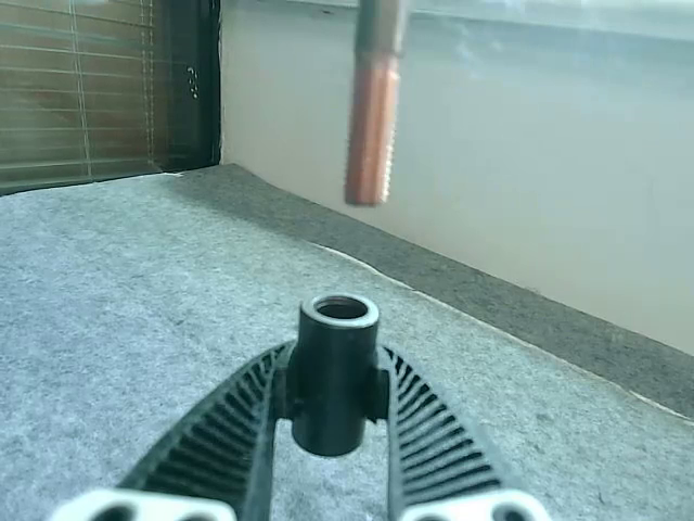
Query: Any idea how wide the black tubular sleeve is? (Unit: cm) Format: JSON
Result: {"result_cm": 2.1}
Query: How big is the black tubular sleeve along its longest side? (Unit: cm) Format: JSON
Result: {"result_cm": 4.0}
